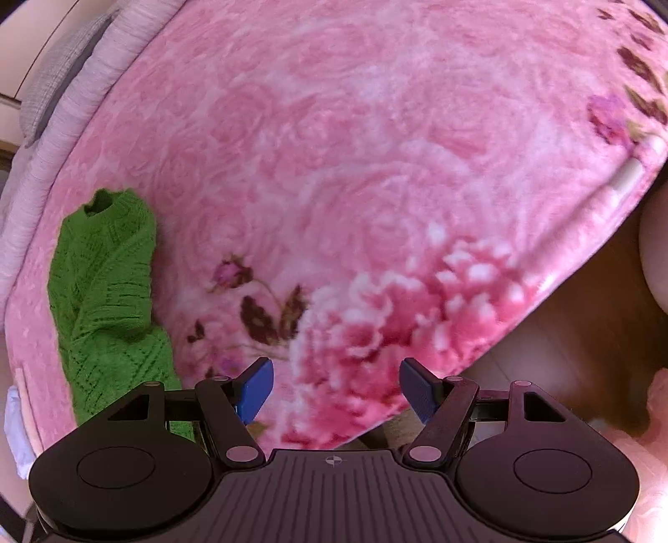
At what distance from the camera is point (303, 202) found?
262mm

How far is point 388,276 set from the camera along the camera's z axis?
228 millimetres

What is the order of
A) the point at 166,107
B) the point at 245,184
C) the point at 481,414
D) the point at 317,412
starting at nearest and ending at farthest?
the point at 481,414 < the point at 317,412 < the point at 245,184 < the point at 166,107

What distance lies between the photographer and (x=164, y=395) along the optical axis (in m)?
0.08

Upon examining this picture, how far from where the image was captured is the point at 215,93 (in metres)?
0.34

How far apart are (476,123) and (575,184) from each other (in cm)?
9.4

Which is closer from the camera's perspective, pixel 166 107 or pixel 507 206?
pixel 507 206

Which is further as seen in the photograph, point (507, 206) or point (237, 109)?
point (237, 109)

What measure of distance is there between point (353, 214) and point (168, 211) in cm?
24.3

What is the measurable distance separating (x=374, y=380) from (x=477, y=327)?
3.40 inches

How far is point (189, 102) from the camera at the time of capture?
1.173ft

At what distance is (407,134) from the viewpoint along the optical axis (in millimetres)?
231

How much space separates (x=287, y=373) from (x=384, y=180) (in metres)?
0.18

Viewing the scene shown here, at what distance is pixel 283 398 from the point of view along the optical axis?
0.839 feet

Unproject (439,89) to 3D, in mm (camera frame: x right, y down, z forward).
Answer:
(92, -179, 223)

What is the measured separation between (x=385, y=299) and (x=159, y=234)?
0.29 meters

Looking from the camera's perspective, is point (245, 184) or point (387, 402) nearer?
point (387, 402)

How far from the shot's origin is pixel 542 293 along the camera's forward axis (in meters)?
0.19

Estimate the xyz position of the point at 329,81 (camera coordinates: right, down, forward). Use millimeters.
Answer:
(-6, -215, 268)

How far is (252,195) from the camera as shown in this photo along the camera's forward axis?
0.936 ft

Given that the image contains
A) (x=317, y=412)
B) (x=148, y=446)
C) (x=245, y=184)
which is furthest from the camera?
(x=245, y=184)

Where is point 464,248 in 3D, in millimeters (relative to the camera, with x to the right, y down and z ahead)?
(93, -32, 210)

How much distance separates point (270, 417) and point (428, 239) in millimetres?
200
